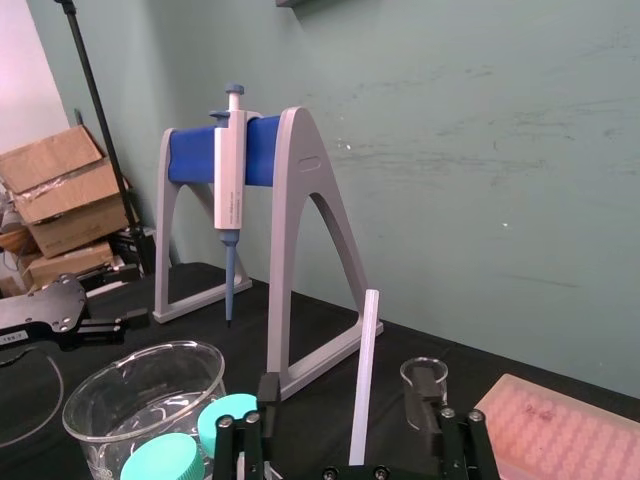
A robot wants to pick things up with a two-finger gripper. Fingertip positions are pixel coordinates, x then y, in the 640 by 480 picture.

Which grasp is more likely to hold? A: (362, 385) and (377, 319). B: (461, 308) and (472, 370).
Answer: A

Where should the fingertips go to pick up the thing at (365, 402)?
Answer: [[344, 354], [387, 364]]

